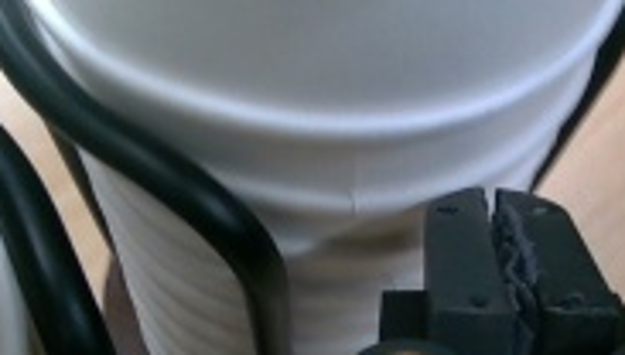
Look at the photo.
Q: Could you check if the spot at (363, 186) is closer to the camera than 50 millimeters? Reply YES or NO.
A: NO.
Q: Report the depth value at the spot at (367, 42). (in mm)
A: 82
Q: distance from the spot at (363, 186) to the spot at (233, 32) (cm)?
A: 2.6
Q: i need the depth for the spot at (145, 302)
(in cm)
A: 15.6
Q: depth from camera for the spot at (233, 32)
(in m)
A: 0.083
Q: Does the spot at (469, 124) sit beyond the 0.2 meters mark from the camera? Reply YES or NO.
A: NO.
